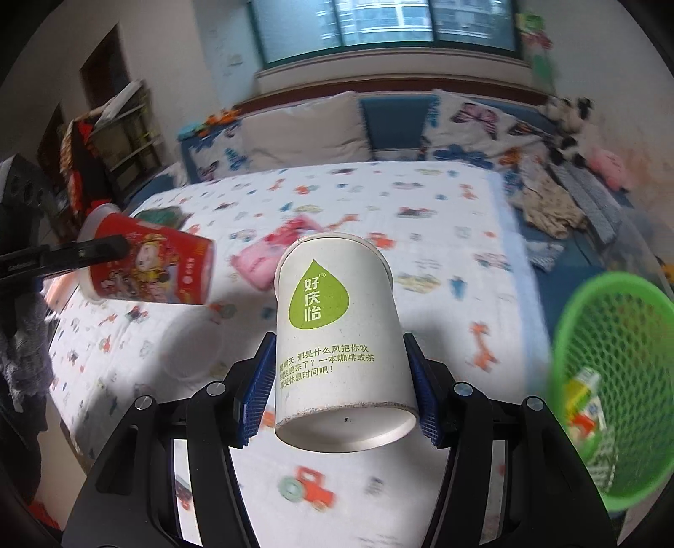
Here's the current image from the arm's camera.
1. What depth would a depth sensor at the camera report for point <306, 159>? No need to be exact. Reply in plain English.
Roughly 109 cm from the viewpoint.
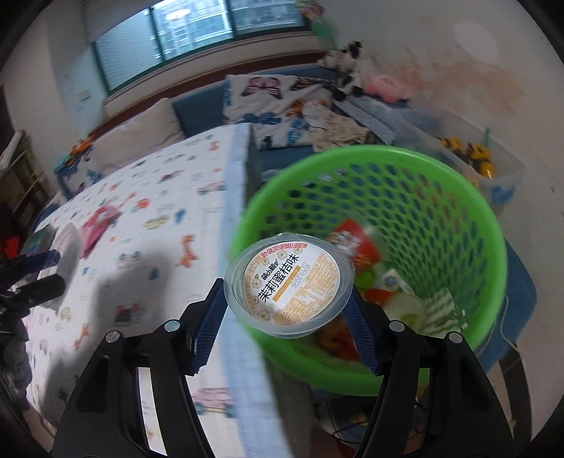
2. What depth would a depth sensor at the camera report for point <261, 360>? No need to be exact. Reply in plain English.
Roughly 15 cm from the viewpoint.
